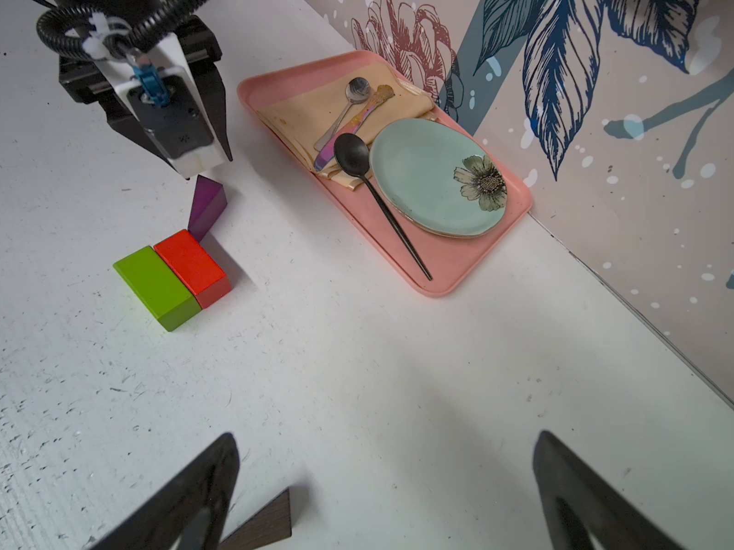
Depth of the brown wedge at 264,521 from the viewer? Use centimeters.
Approximately 20.8cm.

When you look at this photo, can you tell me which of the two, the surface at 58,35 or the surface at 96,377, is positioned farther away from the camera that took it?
The surface at 96,377.

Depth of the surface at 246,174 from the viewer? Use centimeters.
Approximately 37.1cm.

